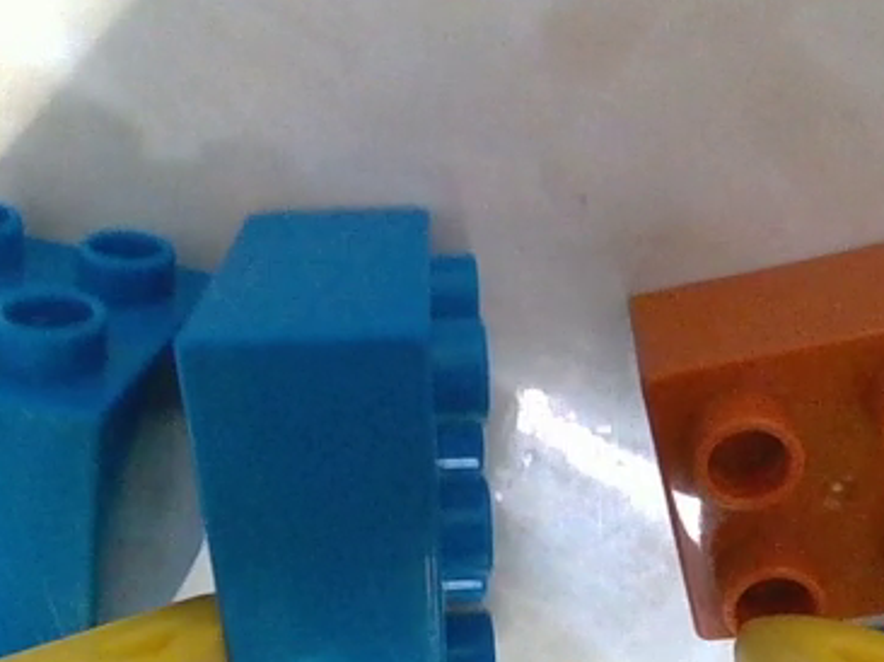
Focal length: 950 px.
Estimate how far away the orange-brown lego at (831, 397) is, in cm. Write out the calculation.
True span: about 3.7 cm
Opposite edges: (804, 261), (875, 616)
Apparent span = sqrt((875 - 804)^2 + (616 - 261)^2) = 362 px
Depth = focal length * true span / apparent span = 950 * 3.7 / 362 = 9.7 cm
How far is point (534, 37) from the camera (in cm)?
9.3
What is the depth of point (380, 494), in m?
0.077
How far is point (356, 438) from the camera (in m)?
0.075
